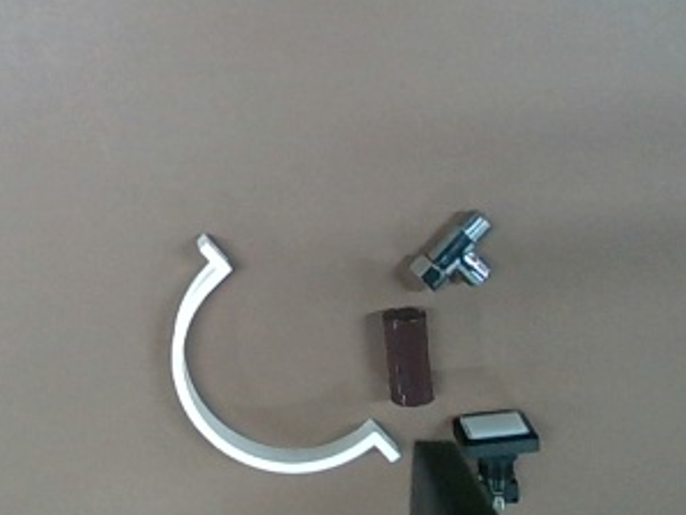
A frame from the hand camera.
[request] Measure the spot at pixel (445, 421) to the spot at pixel (611, 77), straight line. Answer in mm.
[reply] roughly 261 mm
[request] How far does the spot at pixel (558, 118) lie from the point of view of this shot? Answer in mm.
[reply] Depth: 620 mm.
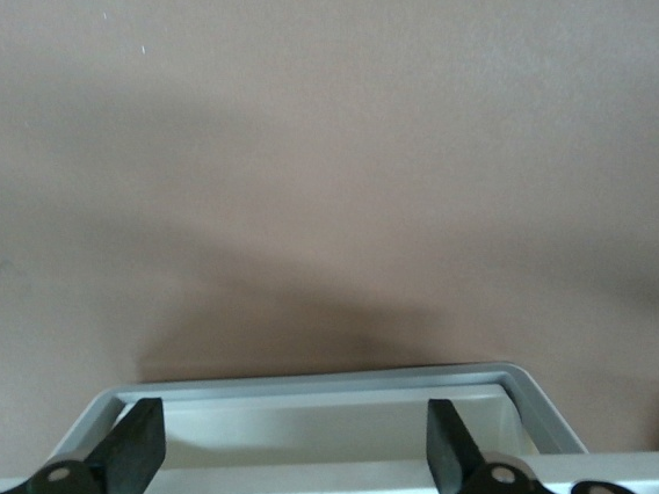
[request] Measure the spot at pixel (38, 253) to the spot at pixel (190, 414), straight line. Answer in mm.
[reply] roughly 143 mm
[request] How far does the spot at pixel (219, 21) lie from the point of view of this shot? Answer in mm.
[reply] Depth: 240 mm.
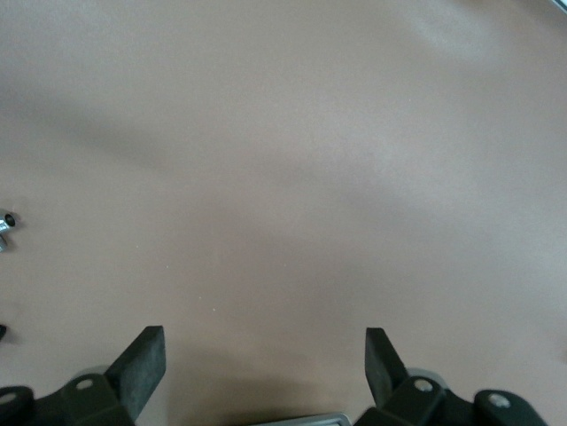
[request] Measure the spot at pixel (436, 256) to the spot at pixel (379, 319), straight line. Answer in mm.
[reply] roughly 124 mm
[request] How far does the spot at pixel (290, 307) lie from the point of view of this shot? Answer in mm.
[reply] Depth: 471 mm.
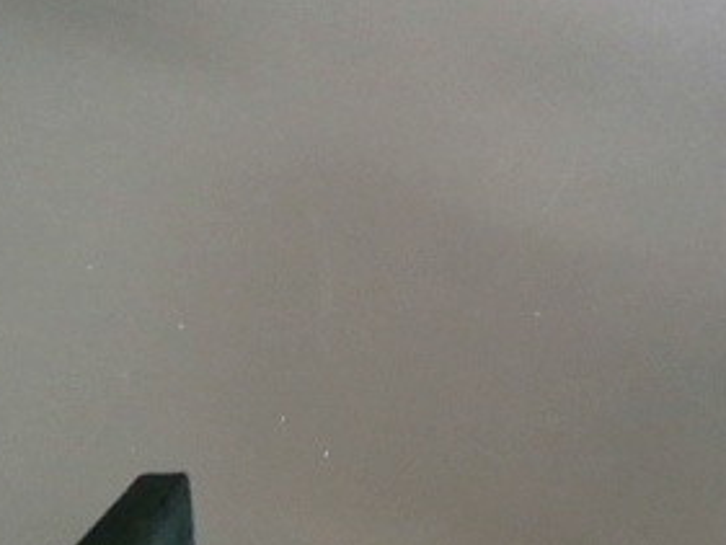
[request] Measure the spot at pixel (231, 133) to the spot at pixel (569, 481), straight line. Answer in mm.
[reply] roughly 222 mm
[request] How far does the spot at pixel (192, 58) lie from the point of view of this shot? Answer in mm.
[reply] Depth: 385 mm.
